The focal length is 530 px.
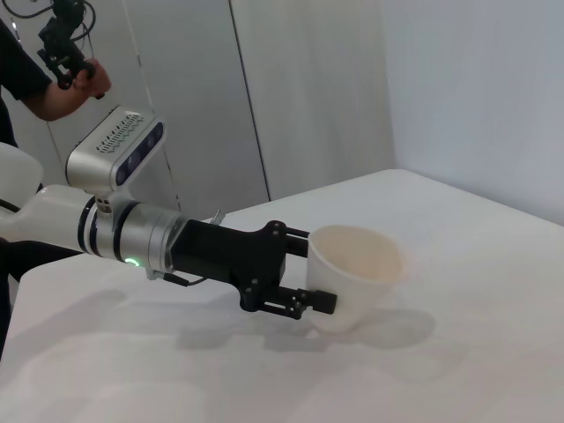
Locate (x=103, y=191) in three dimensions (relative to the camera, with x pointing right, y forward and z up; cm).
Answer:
(-13.7, 39.9, 1.6)

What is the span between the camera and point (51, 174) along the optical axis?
1.95m

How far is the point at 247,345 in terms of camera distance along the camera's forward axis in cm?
48.1

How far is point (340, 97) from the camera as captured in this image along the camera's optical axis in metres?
1.34

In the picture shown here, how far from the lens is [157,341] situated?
1.672ft

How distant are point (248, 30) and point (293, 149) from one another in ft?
1.49

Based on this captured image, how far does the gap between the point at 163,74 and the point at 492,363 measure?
177.8 cm

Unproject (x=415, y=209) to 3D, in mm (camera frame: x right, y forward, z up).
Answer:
(174, 728, 5)

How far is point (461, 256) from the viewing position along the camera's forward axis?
22.97 inches

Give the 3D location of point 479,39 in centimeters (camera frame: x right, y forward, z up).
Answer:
(23.2, 65.3, 21.1)

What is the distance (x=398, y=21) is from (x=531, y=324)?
1.655 feet

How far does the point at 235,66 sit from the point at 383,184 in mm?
1340

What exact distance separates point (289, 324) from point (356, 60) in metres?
0.86

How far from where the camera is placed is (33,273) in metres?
0.71

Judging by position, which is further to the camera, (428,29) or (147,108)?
(147,108)

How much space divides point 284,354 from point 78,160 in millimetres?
229

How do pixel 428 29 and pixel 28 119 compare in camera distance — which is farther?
pixel 28 119

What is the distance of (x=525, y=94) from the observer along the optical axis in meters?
0.61

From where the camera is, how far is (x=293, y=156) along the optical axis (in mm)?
1791

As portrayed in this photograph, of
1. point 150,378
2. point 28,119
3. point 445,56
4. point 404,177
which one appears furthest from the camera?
point 28,119

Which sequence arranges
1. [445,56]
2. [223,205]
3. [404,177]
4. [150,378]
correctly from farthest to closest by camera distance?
[223,205]
[404,177]
[445,56]
[150,378]

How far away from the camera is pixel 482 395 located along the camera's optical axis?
1.259ft

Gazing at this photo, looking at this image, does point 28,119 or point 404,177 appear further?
point 28,119
